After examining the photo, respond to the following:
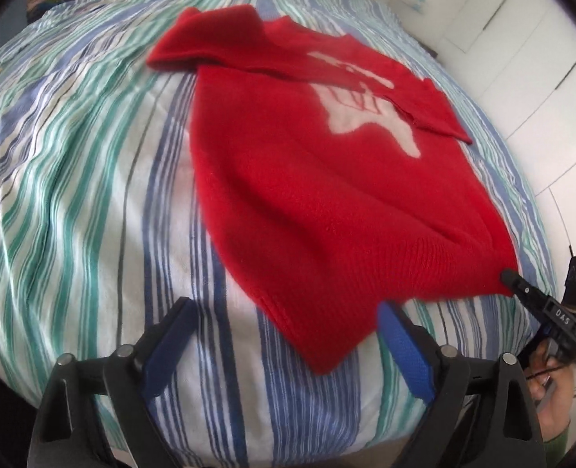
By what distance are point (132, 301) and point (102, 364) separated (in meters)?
0.040

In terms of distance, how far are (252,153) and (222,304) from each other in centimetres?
9.2

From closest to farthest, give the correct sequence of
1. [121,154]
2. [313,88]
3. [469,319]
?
[121,154] → [469,319] → [313,88]

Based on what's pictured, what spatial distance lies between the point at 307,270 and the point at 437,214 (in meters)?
0.132

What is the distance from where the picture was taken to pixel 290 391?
9.6 centimetres

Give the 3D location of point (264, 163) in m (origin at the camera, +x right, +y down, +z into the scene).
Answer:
(-0.014, -0.042, 0.141)

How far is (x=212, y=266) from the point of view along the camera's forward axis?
11.2cm

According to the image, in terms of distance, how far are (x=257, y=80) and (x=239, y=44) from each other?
0.205 ft

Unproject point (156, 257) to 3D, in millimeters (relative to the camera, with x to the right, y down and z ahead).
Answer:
(-64, 12, 104)

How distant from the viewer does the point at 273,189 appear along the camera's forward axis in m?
0.134

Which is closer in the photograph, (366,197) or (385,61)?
(366,197)

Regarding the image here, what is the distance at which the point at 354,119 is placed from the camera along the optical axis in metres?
0.202

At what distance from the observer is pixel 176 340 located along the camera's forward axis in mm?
80

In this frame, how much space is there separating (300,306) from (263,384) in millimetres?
42

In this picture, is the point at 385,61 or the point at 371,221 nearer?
the point at 371,221

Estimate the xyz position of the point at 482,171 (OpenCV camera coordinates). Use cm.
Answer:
(30.6, -9.8, 28.0)

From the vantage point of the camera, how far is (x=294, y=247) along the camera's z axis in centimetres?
12.6

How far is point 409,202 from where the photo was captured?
0.557 ft

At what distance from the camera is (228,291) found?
0.109 meters

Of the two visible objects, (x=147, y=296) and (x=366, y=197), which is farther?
(x=366, y=197)

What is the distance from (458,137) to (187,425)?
448mm

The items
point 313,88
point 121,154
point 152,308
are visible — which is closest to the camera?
point 152,308

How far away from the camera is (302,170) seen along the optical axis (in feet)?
0.470
